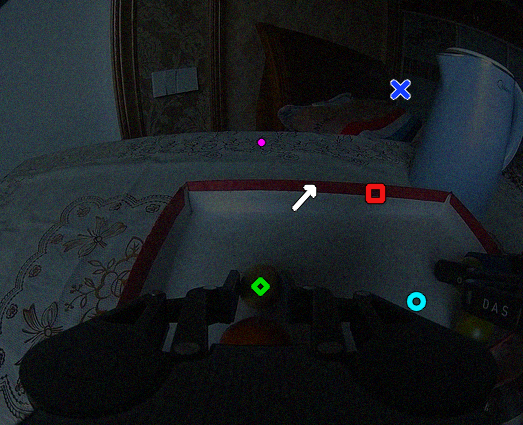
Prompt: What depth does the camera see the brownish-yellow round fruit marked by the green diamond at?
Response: Estimated at 14.0 cm.

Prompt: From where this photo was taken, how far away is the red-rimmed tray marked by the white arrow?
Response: It's about 23.9 cm away.

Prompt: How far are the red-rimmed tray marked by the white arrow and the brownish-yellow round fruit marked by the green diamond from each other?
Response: Roughly 13.3 cm in a straight line.

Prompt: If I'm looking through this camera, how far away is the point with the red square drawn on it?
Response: The point with the red square drawn on it sits about 24.0 cm away.

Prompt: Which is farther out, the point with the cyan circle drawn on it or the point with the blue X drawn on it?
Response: The point with the blue X drawn on it is further away.

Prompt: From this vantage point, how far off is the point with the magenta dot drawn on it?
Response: Approximately 43.5 cm.

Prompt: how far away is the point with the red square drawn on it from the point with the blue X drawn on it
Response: It's about 355.9 cm.

